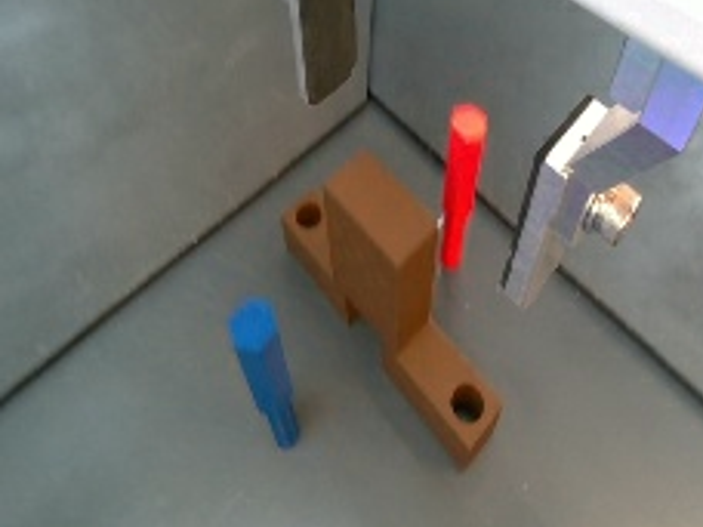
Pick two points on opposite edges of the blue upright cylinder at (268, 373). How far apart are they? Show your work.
Real size ≈ 1.9 cm
Edge pixels: (247, 379), (286, 370)
Size in the image = √((286 − 247)² + (379 − 370)²) = 40 px
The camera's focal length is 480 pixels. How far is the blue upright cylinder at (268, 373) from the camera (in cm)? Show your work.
Depth = focal length × real size ÷ size in the image = 480 × 1.9 ÷ 40 = 22.8 cm
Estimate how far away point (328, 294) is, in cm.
34.4
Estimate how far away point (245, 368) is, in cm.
23.1
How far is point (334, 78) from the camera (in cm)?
17.3
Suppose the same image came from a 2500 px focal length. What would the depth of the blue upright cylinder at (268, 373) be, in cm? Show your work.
Depth = focal length × real size ÷ size in the image = 2500 × 1.9 ÷ 40 = 118.8 cm
